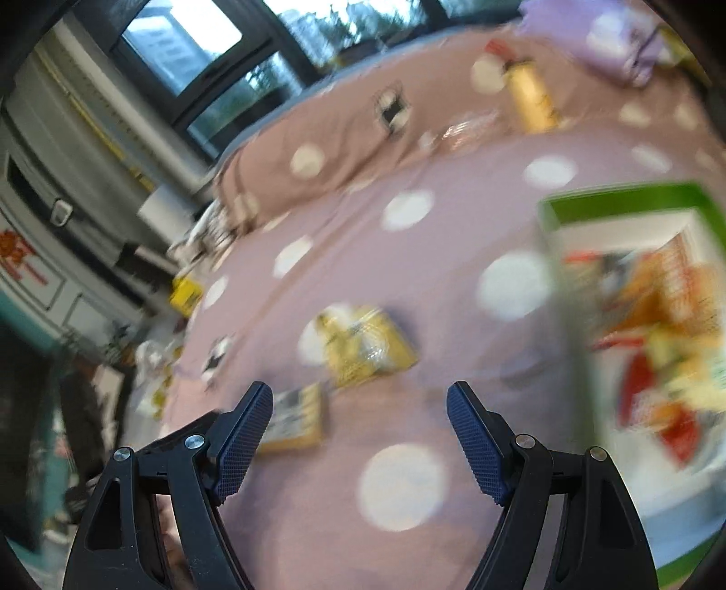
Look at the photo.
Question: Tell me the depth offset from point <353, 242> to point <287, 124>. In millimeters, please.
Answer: 97mm.

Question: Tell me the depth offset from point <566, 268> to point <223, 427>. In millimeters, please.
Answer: -113mm.

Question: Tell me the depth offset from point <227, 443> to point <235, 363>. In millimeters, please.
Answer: 282mm.

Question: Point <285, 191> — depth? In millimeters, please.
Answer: 561mm.

